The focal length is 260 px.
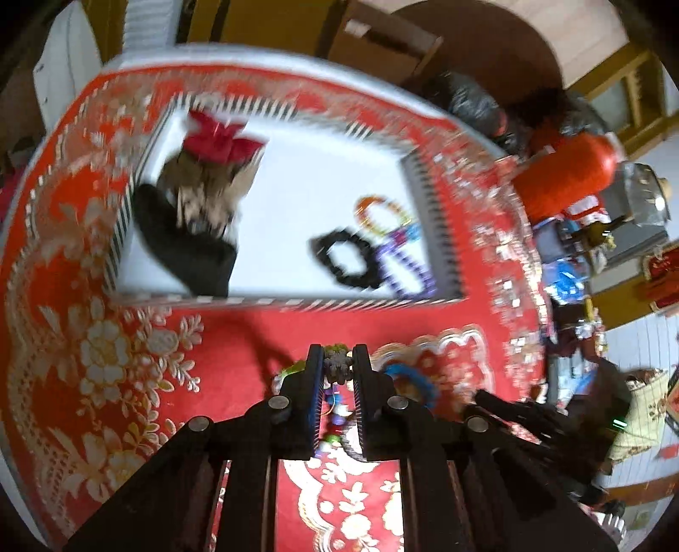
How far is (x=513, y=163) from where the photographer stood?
2.338ft

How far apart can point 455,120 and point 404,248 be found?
1.894ft

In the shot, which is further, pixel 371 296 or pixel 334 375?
pixel 371 296

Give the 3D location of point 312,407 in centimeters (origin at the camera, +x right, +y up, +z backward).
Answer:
(-0.9, -4.0, -7.8)

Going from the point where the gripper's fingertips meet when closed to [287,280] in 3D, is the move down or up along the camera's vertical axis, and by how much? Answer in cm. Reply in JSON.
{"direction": "up", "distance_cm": 3.8}

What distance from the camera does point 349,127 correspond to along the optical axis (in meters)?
0.280

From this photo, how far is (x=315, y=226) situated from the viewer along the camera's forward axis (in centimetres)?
24.3

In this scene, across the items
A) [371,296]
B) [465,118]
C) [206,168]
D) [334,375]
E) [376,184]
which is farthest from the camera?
[465,118]

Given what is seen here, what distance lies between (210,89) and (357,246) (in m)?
0.299

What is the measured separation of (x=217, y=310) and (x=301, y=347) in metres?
0.072

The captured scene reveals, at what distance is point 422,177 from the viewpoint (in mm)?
317

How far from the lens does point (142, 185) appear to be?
13.2cm

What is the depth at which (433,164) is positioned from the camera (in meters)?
0.398

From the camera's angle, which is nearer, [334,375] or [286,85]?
[334,375]

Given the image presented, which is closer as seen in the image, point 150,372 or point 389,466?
point 150,372

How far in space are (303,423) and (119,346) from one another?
0.166m

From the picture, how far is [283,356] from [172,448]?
0.471 ft

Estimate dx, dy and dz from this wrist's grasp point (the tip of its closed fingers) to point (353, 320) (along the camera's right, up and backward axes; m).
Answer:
(0.013, 0.003, -0.102)

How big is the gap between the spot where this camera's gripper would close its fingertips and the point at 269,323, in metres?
0.088

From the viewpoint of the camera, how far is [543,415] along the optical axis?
177 mm

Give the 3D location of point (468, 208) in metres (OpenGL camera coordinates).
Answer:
(0.223, 0.133, -0.400)

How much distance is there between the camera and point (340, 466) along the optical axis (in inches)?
7.14

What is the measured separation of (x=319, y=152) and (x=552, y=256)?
519 mm

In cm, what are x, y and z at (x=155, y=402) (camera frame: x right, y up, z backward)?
(-13.3, -8.4, -13.9)

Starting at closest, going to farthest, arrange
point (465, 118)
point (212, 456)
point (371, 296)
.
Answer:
point (212, 456) → point (371, 296) → point (465, 118)

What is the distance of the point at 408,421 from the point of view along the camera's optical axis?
68 mm

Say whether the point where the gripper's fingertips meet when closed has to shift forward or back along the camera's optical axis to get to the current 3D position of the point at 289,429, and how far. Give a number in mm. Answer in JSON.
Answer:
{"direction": "back", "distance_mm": 61}
